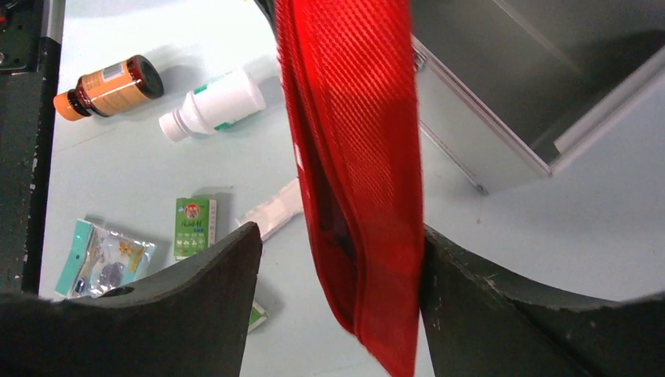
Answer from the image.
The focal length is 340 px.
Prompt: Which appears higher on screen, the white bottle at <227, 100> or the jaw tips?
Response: The white bottle at <227, 100>

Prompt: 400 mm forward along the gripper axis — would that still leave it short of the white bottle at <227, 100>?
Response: Nope

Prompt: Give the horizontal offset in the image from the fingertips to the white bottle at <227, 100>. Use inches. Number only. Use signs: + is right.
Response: -4.0

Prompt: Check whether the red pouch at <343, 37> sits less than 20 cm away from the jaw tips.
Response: Yep

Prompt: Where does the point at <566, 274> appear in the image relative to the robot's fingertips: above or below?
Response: Below

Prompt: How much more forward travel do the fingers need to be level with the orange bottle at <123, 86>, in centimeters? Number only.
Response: 20.6

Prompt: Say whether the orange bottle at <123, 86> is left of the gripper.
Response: Yep

